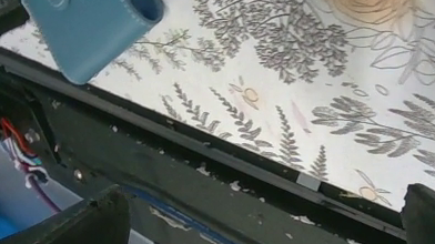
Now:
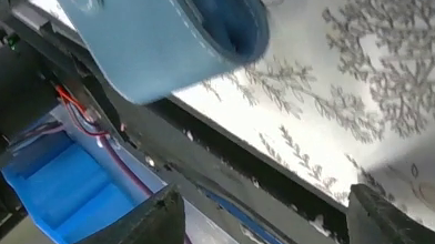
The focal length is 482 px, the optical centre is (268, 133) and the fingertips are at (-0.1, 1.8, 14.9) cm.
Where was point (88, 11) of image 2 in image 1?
[59, 7]
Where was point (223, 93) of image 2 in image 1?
[141, 71]
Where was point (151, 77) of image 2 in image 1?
[93, 52]
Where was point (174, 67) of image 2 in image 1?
[109, 40]
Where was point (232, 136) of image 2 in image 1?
[145, 116]
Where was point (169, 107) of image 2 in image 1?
[98, 107]
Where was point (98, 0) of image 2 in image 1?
out of view
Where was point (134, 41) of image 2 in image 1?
[85, 29]
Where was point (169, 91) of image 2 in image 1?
[102, 67]
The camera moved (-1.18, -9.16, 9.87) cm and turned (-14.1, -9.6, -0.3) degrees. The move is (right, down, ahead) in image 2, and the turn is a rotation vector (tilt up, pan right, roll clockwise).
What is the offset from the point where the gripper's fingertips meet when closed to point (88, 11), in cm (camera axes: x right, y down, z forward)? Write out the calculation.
Same point in image 1: (59, 7)
Lens distortion: small
Without the rotation = (59, 7) rotated by (14.1, 9.6, 0.3) degrees = (135, -120)
Shift in y = -120 − 11 = -131 px
Pixels from centre = -120 − 133 = -253 px
Depth = (focal length × move down − pixels from centre × move ahead) / shift = (482 × (-9.16) − (-253) × 9.87) / (-131) = (-4415.12 − (-2497.11)) / (-131) = -1918.01 / (-131) = 14.6 cm
Right of the camera = (x − centre x) × depth / focal length = (88 − 268) × 14.6 / 482 = -5.5 cm
Down from the camera = (y − centre y) × depth / focal length = (11 − 133) × 14.6 / 482 = -3.7 cm
From the fingertips = (right, down, depth) − fingertips = (-5.5, -3.7, 14.6) − (-0.1, 1.8, 14.9) = (-5.4, -5.5, -0.3) cm
Between the fingers? no
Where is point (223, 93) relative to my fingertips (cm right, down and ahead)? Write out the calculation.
Same point in image 1: (141, 71)
Lens distortion: small
Without the rotation = (141, 71) rotated by (14.1, 9.6, 0.3) degrees = (220, -53)
Shift in y = -53 − 93 = -146 px
Pixels from centre = -53 − 133 = -186 px
Depth = (focal length × move down − pixels from centre × move ahead) / shift = (482 × (-9.16) − (-186) × 9.87) / (-146) = (-4415.12 − (-1835.82)) / (-146) = -2579.3 / (-146) = 17.7 cm
Right of the camera = (x − centre x) × depth / focal length = (223 − 268) × 17.7 / 482 = -1.7 cm
Down from the camera = (y − centre y) × depth / focal length = (93 − 133) × 17.7 / 482 = -1.5 cm
From the fingertips = (right, down, depth) − fingertips = (-1.7, -1.5, 17.7) − (-0.1, 1.8, 14.9) = (-1.6, -3.3, 2.8) cm
Between the fingers? no
